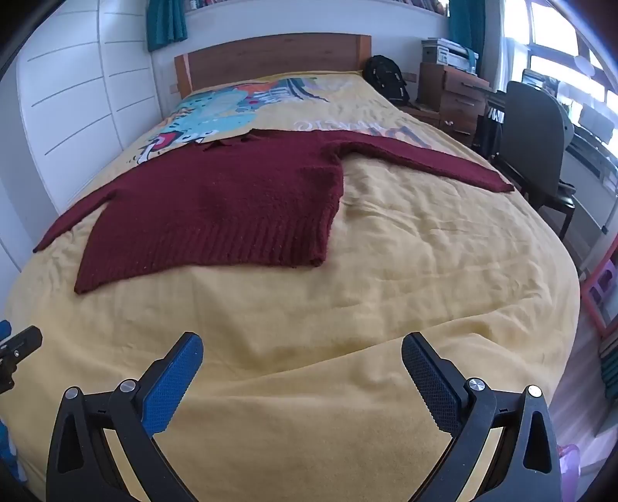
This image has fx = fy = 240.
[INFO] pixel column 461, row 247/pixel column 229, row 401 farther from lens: Pixel column 461, row 247.
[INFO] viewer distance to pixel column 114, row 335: 212 mm.
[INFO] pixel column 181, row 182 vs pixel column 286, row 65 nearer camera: Pixel column 181, row 182.
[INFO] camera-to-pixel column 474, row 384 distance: 61 mm.
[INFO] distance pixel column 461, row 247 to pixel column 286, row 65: 1799 mm.
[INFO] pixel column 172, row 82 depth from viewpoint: 1320 mm.
